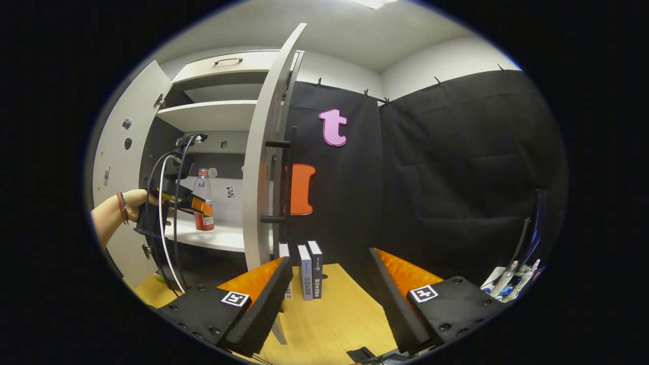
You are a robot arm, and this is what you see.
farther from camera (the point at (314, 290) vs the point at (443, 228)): point at (443, 228)
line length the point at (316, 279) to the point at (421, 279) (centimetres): 58.3
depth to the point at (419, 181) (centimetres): 81.0
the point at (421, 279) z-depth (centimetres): 7.6
